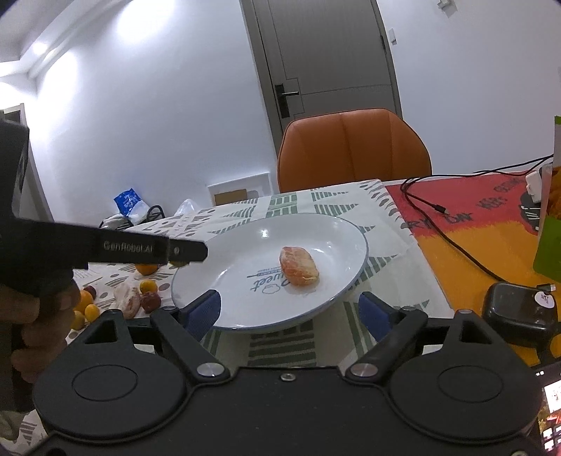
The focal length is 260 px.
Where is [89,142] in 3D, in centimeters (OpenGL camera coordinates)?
(-175.6, 79.0, -171.0)

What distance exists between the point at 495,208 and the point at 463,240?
0.443 ft

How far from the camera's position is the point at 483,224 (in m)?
0.30

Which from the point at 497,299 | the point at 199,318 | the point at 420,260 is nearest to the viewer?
the point at 199,318

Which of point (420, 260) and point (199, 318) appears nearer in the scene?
point (199, 318)

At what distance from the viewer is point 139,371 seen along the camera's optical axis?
1.93 inches

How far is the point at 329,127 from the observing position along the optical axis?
783mm

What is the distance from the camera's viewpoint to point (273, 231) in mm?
348

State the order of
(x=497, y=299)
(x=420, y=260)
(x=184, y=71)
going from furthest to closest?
(x=184, y=71) > (x=420, y=260) > (x=497, y=299)

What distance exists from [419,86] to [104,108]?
89.98 inches

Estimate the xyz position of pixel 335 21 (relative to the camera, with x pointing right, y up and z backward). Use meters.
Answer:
(0.310, 1.379, -1.289)

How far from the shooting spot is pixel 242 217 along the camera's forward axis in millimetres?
493

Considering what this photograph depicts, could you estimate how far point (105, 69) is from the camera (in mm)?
1433

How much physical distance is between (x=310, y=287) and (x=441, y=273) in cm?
14.0

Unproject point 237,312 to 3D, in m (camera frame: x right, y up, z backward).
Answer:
(-0.050, -0.079, -0.246)

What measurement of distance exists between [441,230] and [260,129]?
5.107ft

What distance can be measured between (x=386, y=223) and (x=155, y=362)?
32.6 cm

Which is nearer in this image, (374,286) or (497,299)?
(497,299)

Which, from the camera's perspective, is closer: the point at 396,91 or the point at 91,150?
the point at 396,91

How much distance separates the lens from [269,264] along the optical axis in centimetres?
31.5

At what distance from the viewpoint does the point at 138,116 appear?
1.63m

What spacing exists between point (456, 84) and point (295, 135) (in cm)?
73.6

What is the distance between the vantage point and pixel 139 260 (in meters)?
0.13
